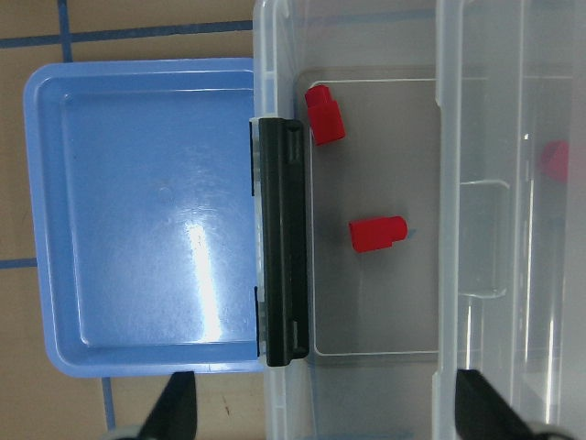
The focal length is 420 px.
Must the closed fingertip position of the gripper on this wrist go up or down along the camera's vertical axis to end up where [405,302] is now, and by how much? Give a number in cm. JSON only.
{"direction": "down", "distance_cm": 3.6}

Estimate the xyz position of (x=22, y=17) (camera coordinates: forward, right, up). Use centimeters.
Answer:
(45.9, -30.0, 22.0)

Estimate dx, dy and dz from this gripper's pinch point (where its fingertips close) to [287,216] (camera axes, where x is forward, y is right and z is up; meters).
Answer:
(0.145, -0.018, 0.061)

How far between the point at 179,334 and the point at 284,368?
0.21 m

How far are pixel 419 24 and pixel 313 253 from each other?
0.898 feet

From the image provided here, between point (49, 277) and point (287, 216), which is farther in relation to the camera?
point (49, 277)

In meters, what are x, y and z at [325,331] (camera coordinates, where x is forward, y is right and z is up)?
(0.485, 0.033, -0.128)

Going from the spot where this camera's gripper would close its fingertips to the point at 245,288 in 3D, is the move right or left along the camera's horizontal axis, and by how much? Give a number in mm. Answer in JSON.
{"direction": "left", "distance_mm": 70}

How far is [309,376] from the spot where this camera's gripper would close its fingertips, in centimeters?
35.2

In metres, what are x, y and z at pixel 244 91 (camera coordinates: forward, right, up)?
(0.462, -0.058, 0.140)

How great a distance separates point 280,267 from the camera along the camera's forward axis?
306 millimetres

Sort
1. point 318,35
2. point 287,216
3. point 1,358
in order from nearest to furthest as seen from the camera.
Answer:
point 287,216 < point 318,35 < point 1,358

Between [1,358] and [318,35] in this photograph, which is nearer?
[318,35]

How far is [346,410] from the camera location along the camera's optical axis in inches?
19.48

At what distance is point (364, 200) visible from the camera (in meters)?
0.47

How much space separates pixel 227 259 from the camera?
478mm

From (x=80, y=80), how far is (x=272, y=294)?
319mm

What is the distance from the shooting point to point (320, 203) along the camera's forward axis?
471mm

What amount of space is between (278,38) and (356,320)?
0.32m

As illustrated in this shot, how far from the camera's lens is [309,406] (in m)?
0.49

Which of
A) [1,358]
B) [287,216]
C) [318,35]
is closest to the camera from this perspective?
[287,216]

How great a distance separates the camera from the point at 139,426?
0.50 meters

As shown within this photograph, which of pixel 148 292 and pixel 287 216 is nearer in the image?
pixel 287 216

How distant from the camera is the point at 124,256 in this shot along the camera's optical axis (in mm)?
477

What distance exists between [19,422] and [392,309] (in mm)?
458

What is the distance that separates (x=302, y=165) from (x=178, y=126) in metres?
0.21

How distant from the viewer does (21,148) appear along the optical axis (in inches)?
18.51
